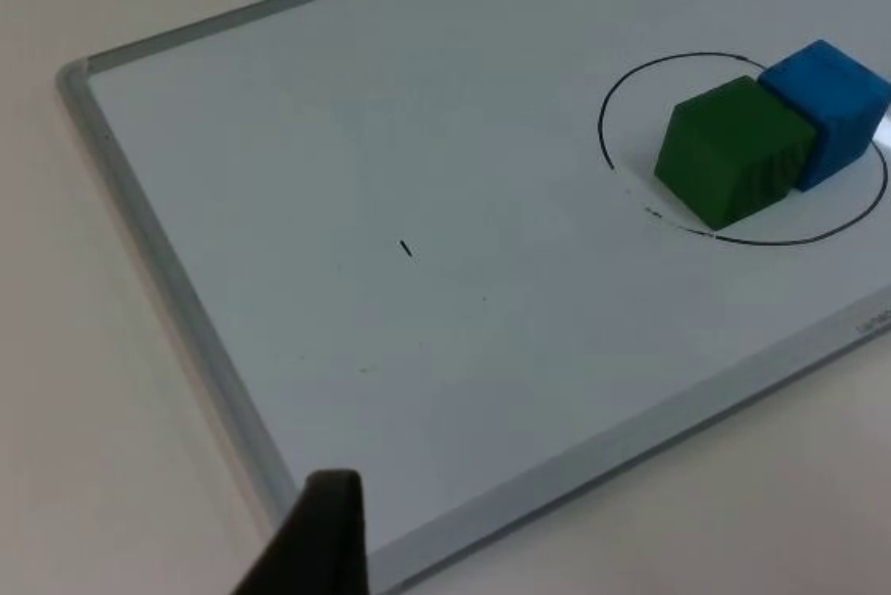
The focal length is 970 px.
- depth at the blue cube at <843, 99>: 19.4 inches
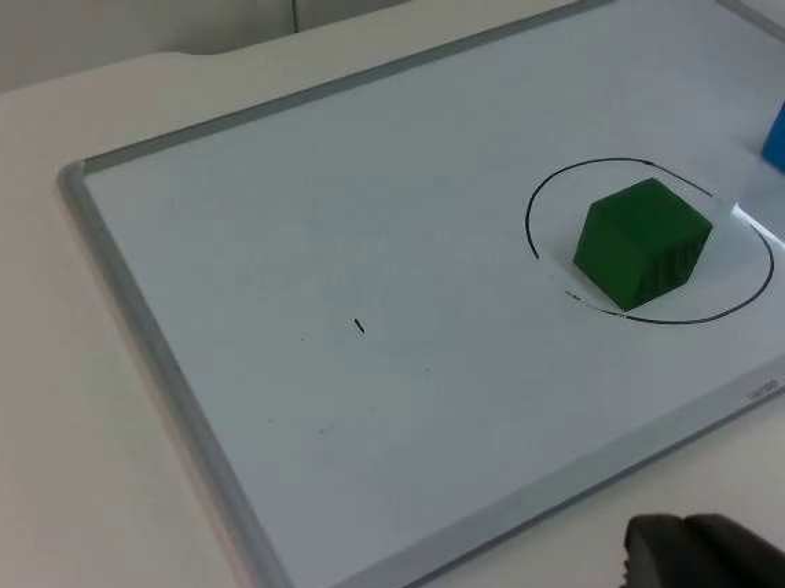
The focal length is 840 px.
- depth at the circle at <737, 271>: 20.8 inches
